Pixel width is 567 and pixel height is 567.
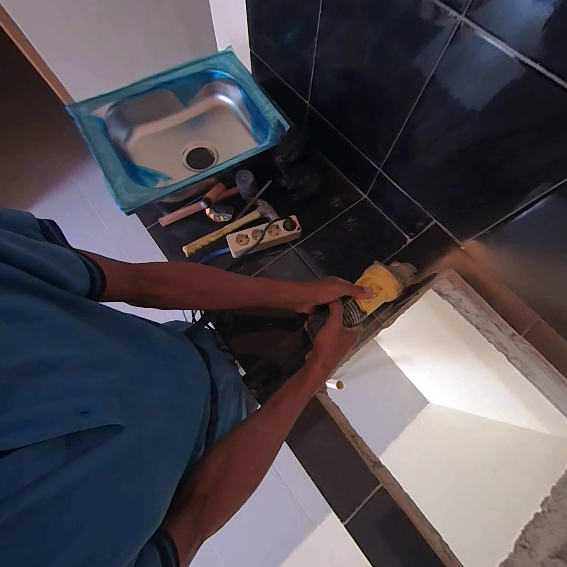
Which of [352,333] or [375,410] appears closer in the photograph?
[352,333]

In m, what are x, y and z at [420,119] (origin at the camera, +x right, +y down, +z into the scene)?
(0.288, -0.344, 0.512)

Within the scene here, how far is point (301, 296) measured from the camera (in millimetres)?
439

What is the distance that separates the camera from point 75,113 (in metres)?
0.667

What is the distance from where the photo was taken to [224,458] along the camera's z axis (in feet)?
1.082

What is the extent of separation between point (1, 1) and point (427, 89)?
1900mm

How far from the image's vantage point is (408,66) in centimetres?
68.5

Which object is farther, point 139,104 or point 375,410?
point 375,410

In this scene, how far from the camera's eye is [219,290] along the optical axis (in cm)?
39.5

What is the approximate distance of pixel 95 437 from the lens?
0.187 meters

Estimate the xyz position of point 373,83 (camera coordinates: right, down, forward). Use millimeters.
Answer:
(266, -593, 724)

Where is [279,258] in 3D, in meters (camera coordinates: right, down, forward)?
(-0.012, -0.073, 0.698)

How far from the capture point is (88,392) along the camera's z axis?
0.196 meters

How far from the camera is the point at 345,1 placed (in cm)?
55.6

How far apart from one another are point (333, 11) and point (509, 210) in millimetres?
593

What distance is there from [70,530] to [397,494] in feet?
1.644

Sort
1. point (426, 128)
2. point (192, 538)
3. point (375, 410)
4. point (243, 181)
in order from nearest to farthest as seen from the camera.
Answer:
point (192, 538)
point (426, 128)
point (243, 181)
point (375, 410)

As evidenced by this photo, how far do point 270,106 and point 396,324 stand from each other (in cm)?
108.7

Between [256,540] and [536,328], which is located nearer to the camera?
[536,328]

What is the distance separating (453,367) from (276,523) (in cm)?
97.8

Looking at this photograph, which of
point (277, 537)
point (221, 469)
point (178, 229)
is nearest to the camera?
point (221, 469)

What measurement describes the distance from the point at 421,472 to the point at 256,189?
1311mm

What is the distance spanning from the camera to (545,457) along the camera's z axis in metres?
0.729
